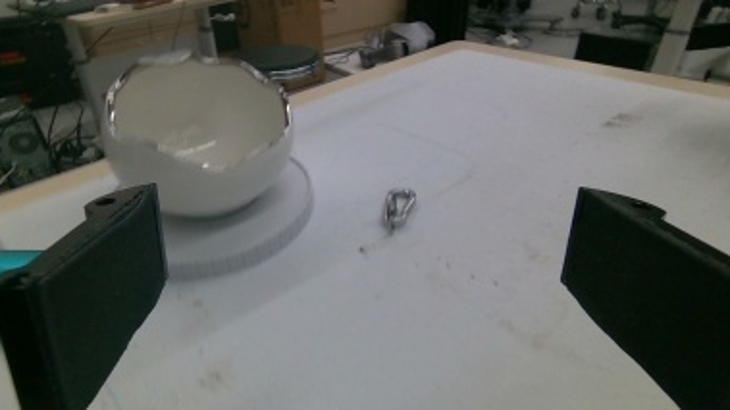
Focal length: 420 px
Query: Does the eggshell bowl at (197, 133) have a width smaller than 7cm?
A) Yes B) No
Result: B) No
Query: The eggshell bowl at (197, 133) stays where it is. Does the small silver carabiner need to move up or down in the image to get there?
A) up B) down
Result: A) up
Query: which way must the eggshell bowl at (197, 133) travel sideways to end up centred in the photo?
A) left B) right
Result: B) right
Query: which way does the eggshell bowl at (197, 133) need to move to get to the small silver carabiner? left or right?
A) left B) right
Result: B) right
